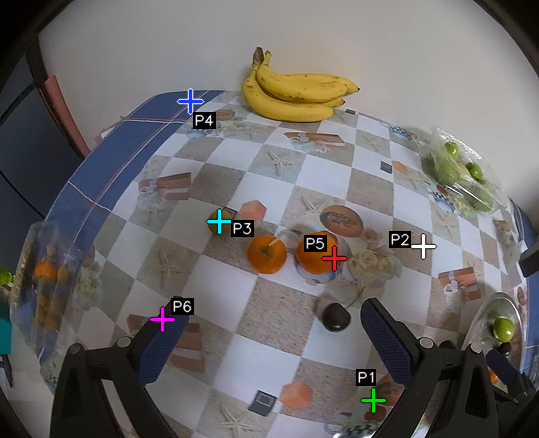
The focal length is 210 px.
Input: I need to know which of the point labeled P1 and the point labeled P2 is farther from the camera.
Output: The point labeled P2
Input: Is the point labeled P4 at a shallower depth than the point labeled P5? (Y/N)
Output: N
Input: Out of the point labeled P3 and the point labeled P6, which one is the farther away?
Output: The point labeled P3
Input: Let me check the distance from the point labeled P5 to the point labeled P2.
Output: Roughly 13.6 cm
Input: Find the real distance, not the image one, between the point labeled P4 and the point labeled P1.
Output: Roughly 61.1 cm
